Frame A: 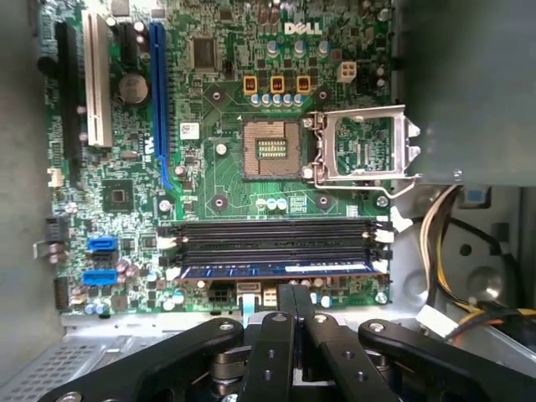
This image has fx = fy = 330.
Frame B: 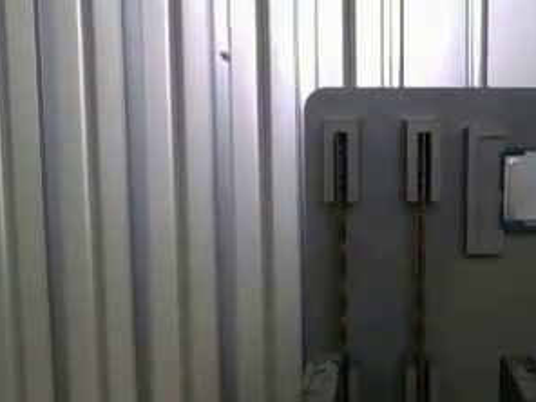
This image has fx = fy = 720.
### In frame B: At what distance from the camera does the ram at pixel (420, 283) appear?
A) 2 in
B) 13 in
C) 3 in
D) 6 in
B

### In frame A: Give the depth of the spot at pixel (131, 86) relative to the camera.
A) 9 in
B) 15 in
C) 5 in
A

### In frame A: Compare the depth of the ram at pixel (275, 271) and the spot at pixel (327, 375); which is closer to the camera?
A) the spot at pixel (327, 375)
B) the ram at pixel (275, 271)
A

